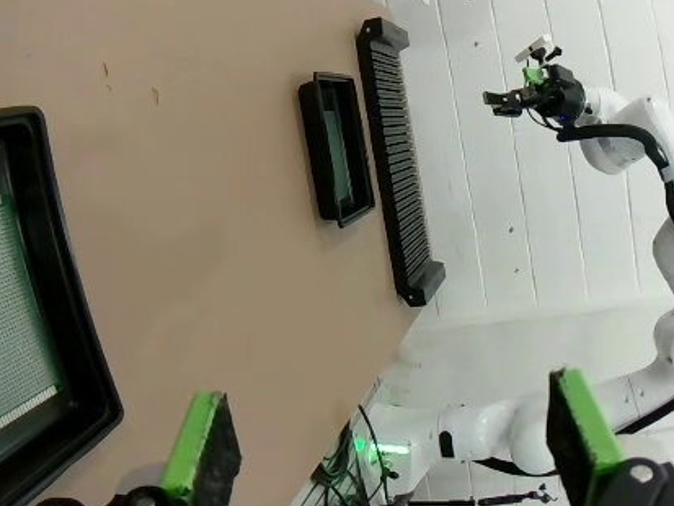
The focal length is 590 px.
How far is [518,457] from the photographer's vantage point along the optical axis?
1.00m

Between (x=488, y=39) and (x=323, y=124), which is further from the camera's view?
(x=488, y=39)

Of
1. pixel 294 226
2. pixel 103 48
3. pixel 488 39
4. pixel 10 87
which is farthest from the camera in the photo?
pixel 488 39

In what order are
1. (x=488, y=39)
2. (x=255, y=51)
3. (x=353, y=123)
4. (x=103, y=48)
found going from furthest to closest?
(x=488, y=39) > (x=353, y=123) > (x=255, y=51) > (x=103, y=48)

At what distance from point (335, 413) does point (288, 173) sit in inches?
11.26

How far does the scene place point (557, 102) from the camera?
2.986 ft

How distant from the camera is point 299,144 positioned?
676mm

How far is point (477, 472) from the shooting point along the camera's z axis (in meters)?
2.30

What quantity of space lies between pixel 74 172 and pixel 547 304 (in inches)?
77.97

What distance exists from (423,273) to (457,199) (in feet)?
3.72

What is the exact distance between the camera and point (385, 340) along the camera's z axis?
0.89 m

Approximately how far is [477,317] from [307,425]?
1.67m

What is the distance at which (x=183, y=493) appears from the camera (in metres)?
0.11

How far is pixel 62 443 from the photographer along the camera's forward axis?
11.78 inches

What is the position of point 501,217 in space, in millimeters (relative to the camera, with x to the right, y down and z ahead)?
(593, -124, 2071)

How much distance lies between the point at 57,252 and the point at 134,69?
6.81 inches

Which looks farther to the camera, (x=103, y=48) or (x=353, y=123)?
(x=353, y=123)

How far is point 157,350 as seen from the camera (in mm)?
415

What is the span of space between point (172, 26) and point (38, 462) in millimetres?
348

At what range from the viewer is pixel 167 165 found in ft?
1.46

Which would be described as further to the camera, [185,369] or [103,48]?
[185,369]

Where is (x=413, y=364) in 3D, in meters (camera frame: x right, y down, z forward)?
(0.294, 0.440, 2.273)

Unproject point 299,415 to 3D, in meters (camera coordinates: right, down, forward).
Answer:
(-0.042, 0.171, 0.607)
